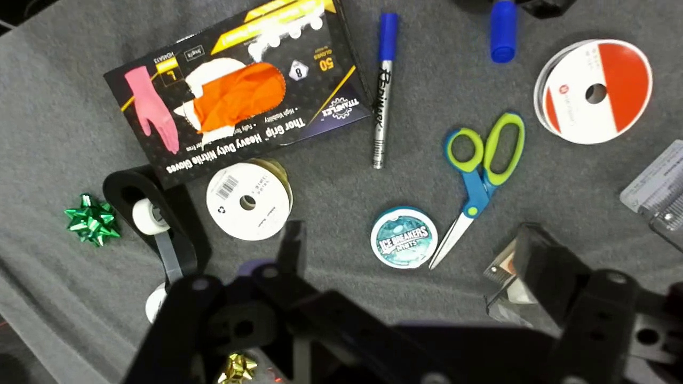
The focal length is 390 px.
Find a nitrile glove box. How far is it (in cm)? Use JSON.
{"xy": [254, 86], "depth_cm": 36.9}
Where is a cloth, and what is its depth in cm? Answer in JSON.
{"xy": [77, 288], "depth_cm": 55.6}
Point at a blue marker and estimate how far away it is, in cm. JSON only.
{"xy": [506, 47], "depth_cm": 25.5}
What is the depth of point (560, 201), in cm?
45.8
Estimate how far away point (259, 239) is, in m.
0.485
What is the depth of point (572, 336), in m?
0.083
